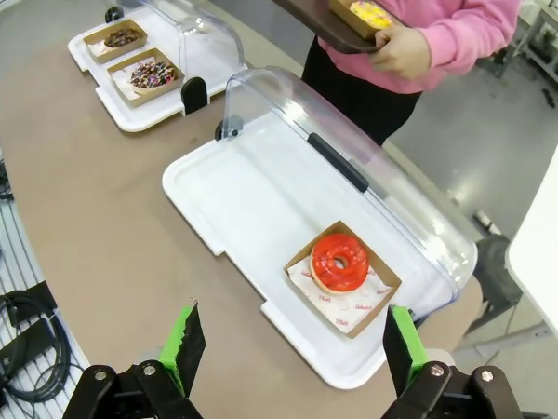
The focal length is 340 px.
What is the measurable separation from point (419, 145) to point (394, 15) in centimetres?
158.3

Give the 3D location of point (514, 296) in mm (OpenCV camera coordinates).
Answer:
(983, 356, 1122)

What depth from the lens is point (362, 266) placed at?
1.612ft

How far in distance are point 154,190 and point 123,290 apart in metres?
0.180

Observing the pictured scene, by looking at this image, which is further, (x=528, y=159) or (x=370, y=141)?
(x=528, y=159)

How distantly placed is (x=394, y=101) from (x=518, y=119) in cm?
255.3

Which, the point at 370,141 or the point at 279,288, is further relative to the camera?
the point at 279,288

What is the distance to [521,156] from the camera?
2.207m

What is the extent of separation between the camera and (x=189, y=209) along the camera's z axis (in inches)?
20.06

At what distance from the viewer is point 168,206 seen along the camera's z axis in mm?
536

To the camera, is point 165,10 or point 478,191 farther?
point 478,191

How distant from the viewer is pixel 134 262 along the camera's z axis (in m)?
0.482

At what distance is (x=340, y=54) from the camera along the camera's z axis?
79.3 cm

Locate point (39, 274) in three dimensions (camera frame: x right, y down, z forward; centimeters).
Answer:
(-50.7, 13.2, 57.2)

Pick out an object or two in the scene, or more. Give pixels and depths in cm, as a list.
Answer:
- red donut (339, 262): 50.1 cm

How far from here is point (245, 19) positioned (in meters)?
2.411

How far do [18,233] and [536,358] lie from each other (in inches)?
91.91

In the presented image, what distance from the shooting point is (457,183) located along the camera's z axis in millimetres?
1913
